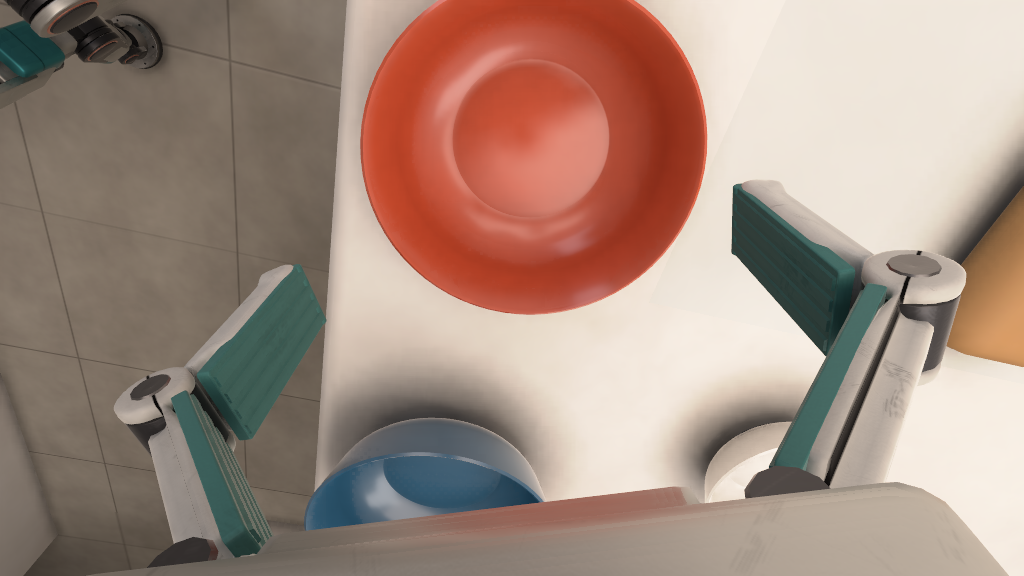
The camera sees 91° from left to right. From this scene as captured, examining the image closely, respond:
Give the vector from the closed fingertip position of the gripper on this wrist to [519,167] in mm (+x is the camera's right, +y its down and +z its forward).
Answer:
(3, -50, 80)

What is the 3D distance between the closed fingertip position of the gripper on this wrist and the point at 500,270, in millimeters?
87

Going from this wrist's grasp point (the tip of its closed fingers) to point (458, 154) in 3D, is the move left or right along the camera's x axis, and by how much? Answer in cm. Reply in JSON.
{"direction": "left", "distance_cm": 2.7}

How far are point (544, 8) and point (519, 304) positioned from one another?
129mm

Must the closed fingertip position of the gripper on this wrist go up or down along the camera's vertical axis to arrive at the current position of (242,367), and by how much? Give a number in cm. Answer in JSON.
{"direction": "down", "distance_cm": 3.2}

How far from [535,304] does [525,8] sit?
128 mm

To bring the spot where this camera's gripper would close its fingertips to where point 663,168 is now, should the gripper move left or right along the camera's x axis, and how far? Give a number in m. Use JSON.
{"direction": "right", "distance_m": 0.069}

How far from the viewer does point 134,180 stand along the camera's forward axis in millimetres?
1153

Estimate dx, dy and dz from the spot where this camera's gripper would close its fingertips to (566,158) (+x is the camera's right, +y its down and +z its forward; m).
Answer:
(0.026, -0.053, 0.077)

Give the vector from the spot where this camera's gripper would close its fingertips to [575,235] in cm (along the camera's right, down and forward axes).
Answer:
(3.3, -1.7, 9.1)

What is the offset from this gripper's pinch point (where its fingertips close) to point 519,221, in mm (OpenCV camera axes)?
(3, -24, 94)

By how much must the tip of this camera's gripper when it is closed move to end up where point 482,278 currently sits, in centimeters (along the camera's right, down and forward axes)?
(-1.5, 0.6, 8.0)

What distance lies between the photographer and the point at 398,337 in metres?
0.315

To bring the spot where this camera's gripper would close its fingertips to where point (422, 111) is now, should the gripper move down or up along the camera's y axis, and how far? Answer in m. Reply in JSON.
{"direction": "up", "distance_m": 0.070}

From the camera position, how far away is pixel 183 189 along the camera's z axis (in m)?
1.163

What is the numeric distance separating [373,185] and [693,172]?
0.135 meters

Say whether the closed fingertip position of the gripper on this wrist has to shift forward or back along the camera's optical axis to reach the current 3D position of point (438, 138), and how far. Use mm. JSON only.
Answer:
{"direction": "forward", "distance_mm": 70}

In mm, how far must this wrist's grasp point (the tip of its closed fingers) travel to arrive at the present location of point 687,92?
97

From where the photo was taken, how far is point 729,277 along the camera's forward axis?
291mm

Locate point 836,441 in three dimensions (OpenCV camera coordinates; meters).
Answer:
(0.047, 0.022, 0.074)
